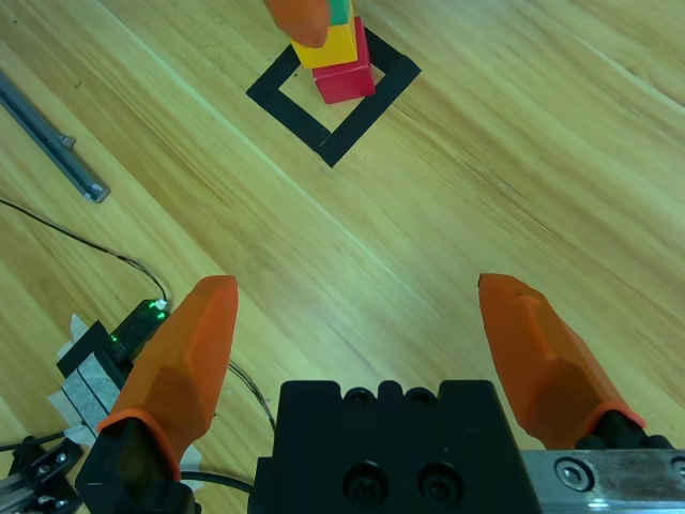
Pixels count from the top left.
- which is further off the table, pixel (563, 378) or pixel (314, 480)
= pixel (314, 480)
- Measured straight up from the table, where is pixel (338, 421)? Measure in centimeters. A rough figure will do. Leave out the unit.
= 24
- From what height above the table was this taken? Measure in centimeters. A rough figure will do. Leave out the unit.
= 31
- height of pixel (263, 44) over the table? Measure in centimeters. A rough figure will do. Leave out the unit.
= 0
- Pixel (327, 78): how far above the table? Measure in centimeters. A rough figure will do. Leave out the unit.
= 4
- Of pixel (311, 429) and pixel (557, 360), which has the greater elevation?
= pixel (311, 429)
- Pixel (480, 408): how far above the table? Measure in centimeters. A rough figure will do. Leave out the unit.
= 23
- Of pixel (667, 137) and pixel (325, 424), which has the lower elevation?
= pixel (667, 137)
